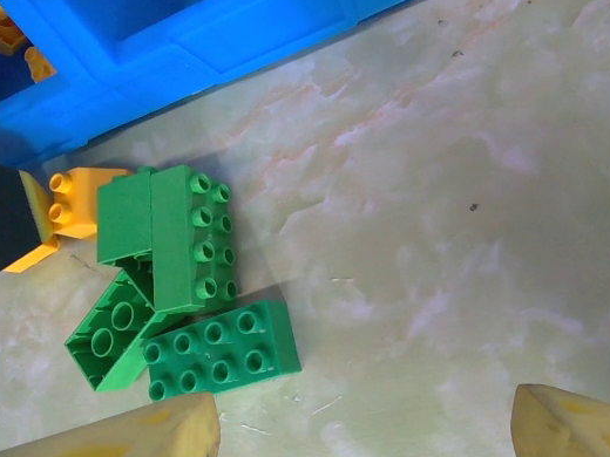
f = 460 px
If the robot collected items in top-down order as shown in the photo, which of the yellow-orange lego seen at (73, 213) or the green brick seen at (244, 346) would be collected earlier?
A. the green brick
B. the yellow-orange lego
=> B
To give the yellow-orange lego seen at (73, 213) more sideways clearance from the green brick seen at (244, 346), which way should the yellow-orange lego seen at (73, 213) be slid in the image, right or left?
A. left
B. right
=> A
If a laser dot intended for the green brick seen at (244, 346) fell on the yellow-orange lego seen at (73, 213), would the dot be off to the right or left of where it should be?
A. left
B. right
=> A
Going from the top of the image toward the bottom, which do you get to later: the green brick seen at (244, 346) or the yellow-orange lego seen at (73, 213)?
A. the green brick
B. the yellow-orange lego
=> A
